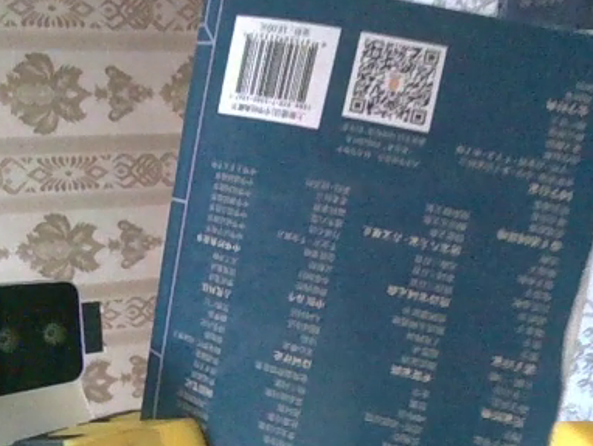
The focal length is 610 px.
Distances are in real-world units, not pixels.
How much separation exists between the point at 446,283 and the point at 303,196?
46mm

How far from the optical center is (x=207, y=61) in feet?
0.610

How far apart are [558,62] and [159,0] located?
17.98 inches

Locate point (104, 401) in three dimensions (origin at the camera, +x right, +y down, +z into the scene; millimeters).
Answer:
(-193, 181, 631)

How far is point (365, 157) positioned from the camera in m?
0.166

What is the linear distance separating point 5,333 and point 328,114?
15.1 centimetres

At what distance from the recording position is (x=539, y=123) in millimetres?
155

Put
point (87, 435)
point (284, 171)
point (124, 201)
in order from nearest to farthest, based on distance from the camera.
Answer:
point (284, 171)
point (87, 435)
point (124, 201)

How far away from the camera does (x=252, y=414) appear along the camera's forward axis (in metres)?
0.175

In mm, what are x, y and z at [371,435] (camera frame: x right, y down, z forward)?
(20, 57, 161)

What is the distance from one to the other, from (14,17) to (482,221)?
491 millimetres

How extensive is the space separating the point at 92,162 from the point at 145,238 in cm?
8.6

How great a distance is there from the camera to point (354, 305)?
16.4 cm

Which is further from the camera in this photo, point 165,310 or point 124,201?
point 124,201

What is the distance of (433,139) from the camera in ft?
0.527

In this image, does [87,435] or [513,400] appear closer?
[513,400]

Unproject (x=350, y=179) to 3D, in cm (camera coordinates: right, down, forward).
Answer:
(1.5, -1.2, 16.7)

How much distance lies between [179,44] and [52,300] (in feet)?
1.188

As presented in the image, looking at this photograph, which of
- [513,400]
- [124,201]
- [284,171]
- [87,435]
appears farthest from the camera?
[124,201]

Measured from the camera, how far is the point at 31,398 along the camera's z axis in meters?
0.244

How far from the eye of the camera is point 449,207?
158 millimetres

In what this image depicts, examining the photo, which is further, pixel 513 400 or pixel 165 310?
pixel 165 310

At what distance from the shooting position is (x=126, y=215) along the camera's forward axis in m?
0.586
